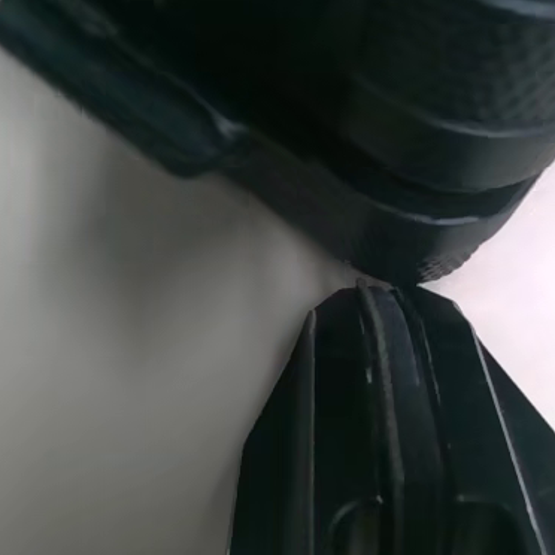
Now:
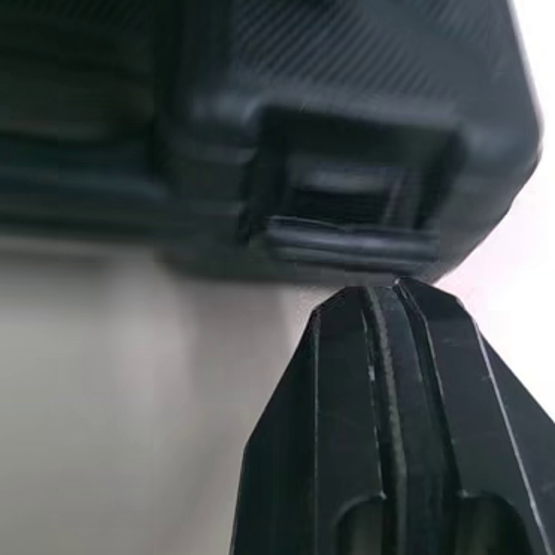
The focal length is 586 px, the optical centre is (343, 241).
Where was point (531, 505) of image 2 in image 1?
on the gripper
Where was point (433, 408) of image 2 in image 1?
on the gripper
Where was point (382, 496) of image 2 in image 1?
on the gripper
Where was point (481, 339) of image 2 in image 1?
on the gripper
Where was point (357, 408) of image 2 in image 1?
on the gripper
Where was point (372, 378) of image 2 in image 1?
on the gripper
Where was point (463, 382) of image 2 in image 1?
on the gripper
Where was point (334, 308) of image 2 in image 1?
on the gripper
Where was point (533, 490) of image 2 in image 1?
on the gripper
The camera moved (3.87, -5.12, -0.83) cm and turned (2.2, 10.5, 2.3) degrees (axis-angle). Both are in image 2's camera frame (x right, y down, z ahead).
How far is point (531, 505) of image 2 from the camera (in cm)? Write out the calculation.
Match in image 1: it moves with the camera, so can't triangulate
Depth by eye ≈ 5.5 cm
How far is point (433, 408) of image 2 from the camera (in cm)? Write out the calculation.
Match in image 1: it moves with the camera, so can't triangulate
Depth by eye ≈ 6.2 cm
